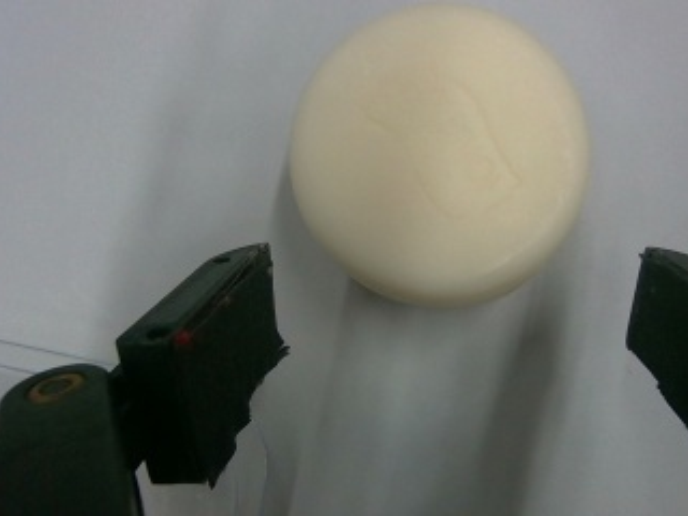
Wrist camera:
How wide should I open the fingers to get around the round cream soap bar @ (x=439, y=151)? Approximately 0.063m.
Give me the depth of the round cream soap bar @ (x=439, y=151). Estimated at 0.095m.
